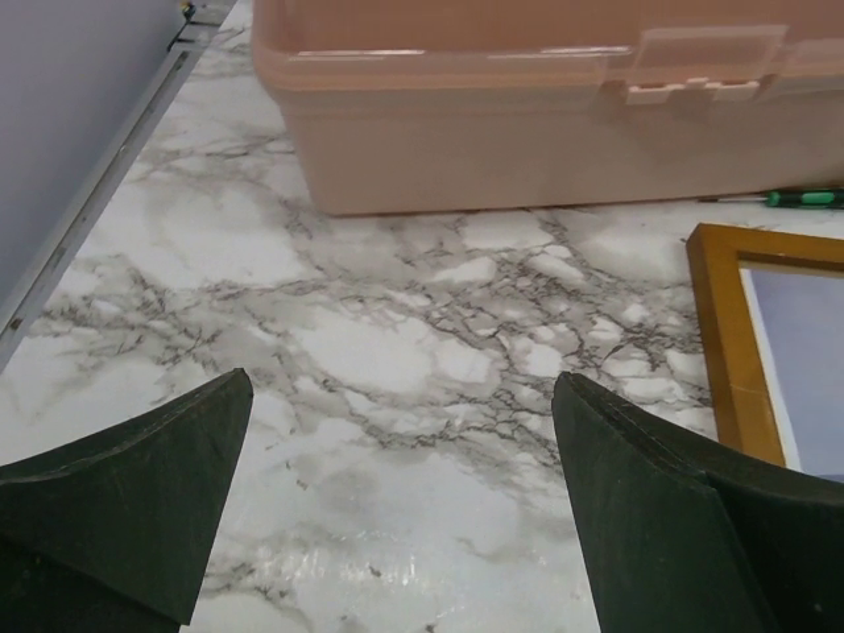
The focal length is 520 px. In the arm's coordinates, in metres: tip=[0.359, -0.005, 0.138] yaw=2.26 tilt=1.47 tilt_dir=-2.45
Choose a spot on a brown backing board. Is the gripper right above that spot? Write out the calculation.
Brown backing board: pixel (716, 249)
Going straight down, the gripper lands at: (402, 501)
Gap right in the picture ≈ 0.188 m
Gap up in the picture ≈ 0.145 m
Picture right, in the arm's axes = (cos(yaw), sin(yaw)) = (cos(2.26), sin(2.26)) = (-0.636, 0.772)
Picture up, in the arm's axes = (-sin(yaw), cos(yaw)) = (-0.772, -0.636)
Move = gap right × picture right + gap up × picture up = 0.188 × (-0.636, 0.772) + 0.145 × (-0.772, -0.636) = (-0.232, 0.053) m
Goal = tip + move = (0.359, -0.005) + (-0.232, 0.053) = (0.127, 0.048) m
Length of the move = √((-0.232)² + 0.053²) = 0.238 m
Lined up (within 0.02 m)? 0.238 ≥ 0.02, so no
